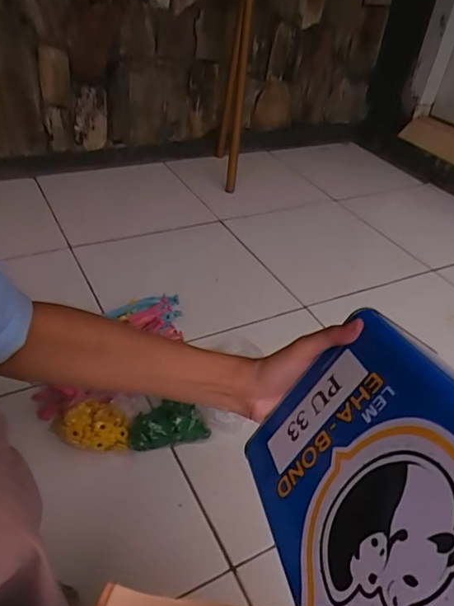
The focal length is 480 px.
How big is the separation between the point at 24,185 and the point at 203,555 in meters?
1.019

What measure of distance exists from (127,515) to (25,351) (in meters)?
0.367

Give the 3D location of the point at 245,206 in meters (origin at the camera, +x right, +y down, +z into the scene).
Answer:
(0.048, -0.254, 1.267)

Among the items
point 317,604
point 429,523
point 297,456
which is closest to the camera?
point 429,523

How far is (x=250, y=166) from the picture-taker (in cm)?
150.7

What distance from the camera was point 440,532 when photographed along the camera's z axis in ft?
0.778

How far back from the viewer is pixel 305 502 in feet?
1.070

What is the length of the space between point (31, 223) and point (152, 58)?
21.02 inches

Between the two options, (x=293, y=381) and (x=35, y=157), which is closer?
(x=293, y=381)

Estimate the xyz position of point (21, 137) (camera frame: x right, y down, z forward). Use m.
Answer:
(-0.529, -0.425, 1.239)

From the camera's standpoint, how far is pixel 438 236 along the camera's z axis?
4.149 feet

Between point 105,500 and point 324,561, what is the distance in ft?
1.451

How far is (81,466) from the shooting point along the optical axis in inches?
26.61

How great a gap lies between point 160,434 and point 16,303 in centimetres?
40.1

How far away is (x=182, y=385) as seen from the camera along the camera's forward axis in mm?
398

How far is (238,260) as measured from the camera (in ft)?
3.767

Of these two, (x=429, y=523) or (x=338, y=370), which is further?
(x=338, y=370)

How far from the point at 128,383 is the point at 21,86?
108.5 cm

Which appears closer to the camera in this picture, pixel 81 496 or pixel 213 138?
pixel 81 496

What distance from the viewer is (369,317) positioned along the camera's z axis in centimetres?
36.4

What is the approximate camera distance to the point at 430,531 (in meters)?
0.242

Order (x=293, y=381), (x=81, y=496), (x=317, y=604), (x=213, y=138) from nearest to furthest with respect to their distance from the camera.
(x=317, y=604), (x=293, y=381), (x=81, y=496), (x=213, y=138)

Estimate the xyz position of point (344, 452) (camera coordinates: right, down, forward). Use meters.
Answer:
(0.077, 0.098, 0.316)
